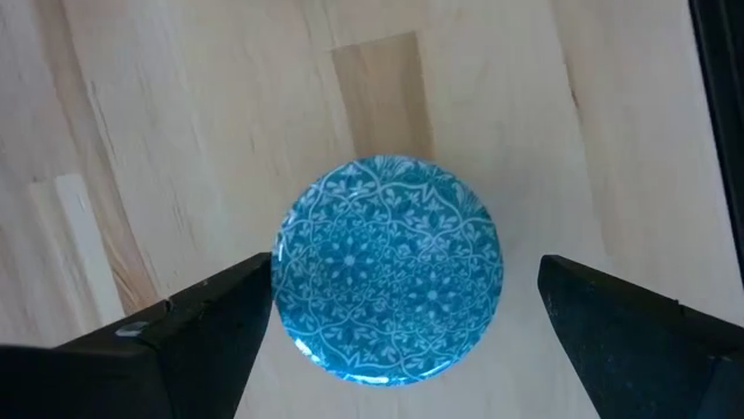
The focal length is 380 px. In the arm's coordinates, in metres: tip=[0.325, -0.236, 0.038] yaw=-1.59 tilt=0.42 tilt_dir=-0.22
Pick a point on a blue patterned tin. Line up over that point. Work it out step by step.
Blue patterned tin: pixel (390, 270)
Where the gripper would land: (409, 279)
Offset right in the picture ≈ -0.007 m
Offset up in the picture ≈ 0.004 m
Picture right, in the arm's axes = (cos(yaw), sin(yaw)) = (cos(-1.59), sin(-1.59)) = (-0.019, -1.000)
Picture up, in the arm's axes = (-sin(yaw), cos(yaw)) = (1.000, -0.019)
Move = offset right × picture right + offset up × picture up = -0.007 × (-0.019, -1.000) + 0.004 × (1.000, -0.019) = (0.004, 0.007) m
New position = tip + move = (0.325, -0.236) + (0.004, 0.007) = (0.329, -0.229) m
Length of the move = √(0.004² + 0.007²) = 0.008 m
Lined up before the move (within 0.02 m)? 0.008 < 0.02, so yes
